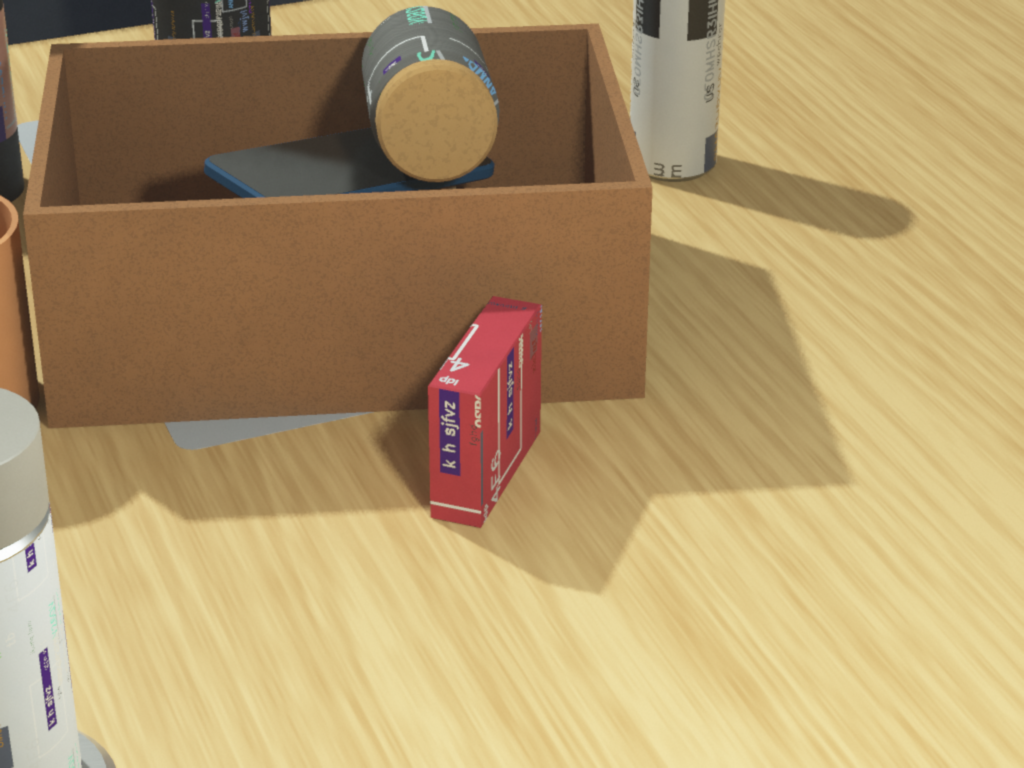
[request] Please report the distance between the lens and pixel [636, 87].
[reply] 1.390 metres
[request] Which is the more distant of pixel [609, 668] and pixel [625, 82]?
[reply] pixel [625, 82]
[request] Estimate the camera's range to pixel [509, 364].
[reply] 1.103 metres
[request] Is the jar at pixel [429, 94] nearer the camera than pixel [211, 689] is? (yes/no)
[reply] no
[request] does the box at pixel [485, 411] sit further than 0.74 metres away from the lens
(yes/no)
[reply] yes
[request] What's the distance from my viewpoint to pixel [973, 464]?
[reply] 1.154 metres
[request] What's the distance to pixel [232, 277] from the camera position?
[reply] 1.144 metres
